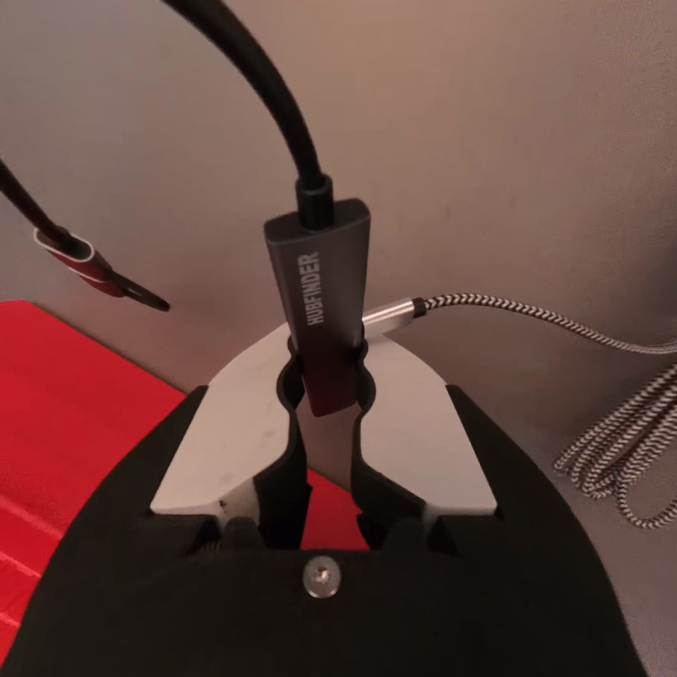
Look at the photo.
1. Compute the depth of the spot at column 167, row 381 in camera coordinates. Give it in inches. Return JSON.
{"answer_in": 8.3}
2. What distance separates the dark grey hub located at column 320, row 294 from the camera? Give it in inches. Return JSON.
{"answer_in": 3.1}
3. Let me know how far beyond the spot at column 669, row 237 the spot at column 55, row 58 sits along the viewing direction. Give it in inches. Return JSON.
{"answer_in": 0.9}
